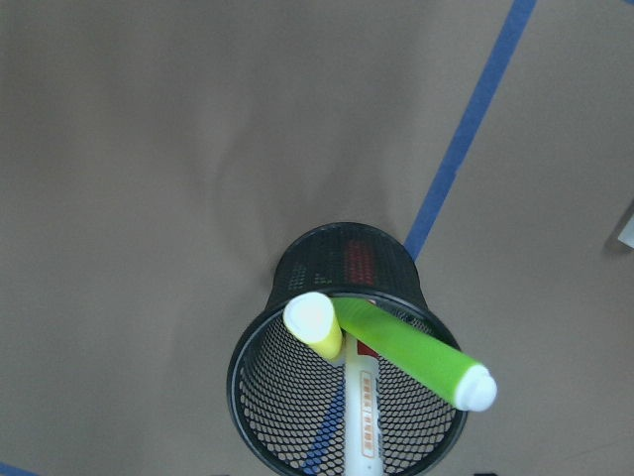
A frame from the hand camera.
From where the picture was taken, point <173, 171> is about 24 cm away.
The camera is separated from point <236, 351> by 17 cm.
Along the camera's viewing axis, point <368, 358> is 20 cm out.
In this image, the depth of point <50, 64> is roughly 23 cm.
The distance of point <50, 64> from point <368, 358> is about 21 cm.
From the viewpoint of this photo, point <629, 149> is 23 cm away.
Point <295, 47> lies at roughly 22 cm from the camera.
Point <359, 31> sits 22 cm from the camera.
